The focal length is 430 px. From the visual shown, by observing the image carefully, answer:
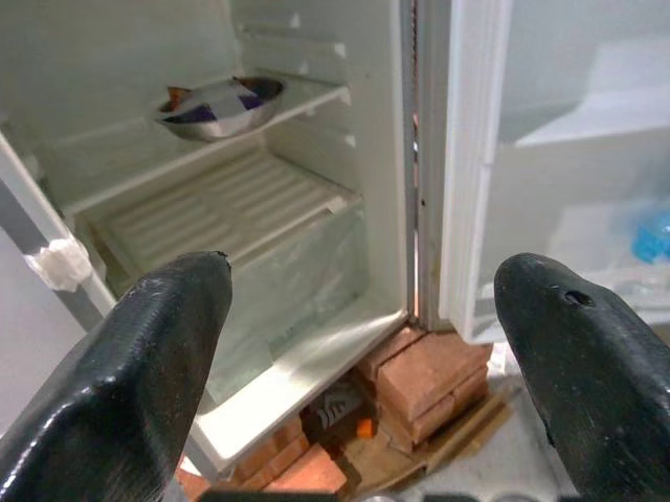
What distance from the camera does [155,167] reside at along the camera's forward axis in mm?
458

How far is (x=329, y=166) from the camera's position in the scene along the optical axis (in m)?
0.69

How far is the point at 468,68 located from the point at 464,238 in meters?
0.21

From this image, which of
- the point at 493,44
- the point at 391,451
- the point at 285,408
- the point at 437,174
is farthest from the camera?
the point at 391,451

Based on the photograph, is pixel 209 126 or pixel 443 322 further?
pixel 443 322

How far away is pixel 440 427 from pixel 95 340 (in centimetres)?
84.0

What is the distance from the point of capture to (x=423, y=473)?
2.542 ft

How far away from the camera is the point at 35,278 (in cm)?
32.6

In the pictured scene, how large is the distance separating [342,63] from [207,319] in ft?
1.75

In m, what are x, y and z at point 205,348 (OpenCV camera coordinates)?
(-0.026, 0.019, 0.084)

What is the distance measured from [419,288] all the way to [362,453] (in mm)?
371

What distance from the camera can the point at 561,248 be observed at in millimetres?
641

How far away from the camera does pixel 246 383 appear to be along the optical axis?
2.262 ft

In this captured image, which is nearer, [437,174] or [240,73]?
[437,174]

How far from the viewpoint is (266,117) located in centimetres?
49.6

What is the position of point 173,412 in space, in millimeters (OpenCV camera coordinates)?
(-27, 27, 69)

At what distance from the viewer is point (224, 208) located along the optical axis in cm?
67.1
